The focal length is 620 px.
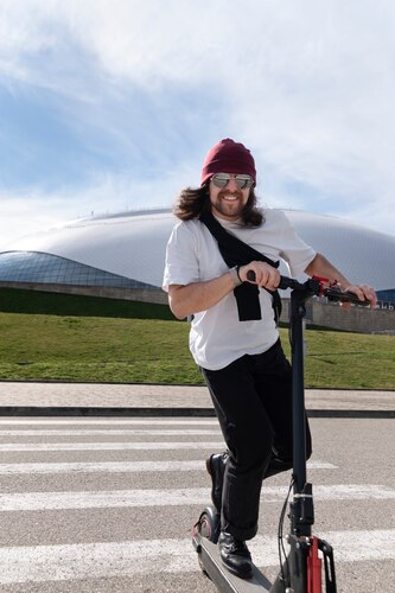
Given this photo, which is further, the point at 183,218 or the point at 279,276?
the point at 183,218

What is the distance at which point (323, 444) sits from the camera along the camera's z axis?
7.27 metres

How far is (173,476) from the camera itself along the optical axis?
17.5 ft

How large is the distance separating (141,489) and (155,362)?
12.1m

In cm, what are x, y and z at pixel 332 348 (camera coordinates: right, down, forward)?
(493, 188, 2264)

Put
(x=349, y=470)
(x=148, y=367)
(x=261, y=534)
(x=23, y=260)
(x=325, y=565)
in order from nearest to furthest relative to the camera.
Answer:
(x=325, y=565), (x=261, y=534), (x=349, y=470), (x=148, y=367), (x=23, y=260)

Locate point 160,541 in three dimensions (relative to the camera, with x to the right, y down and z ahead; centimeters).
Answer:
(-22, 146, 368)

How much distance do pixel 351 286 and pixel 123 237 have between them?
67162 millimetres

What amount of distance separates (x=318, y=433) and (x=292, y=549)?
244 inches

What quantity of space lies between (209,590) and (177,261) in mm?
1602

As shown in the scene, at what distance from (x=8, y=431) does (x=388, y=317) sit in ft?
132

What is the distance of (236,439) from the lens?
2666 millimetres

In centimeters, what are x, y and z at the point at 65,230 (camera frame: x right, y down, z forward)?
(-1632, -816, 7579)

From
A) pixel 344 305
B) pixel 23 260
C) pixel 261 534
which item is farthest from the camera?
pixel 23 260

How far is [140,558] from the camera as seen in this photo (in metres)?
3.40

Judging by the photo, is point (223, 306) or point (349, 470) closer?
point (223, 306)

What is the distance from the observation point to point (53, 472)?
5.34 meters

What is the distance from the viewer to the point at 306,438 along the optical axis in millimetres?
2682

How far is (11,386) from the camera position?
12.3 m

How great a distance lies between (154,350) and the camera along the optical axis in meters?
19.1

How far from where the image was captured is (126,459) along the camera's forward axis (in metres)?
5.94

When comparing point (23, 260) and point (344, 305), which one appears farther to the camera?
point (23, 260)

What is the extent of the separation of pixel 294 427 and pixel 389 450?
16.9 ft
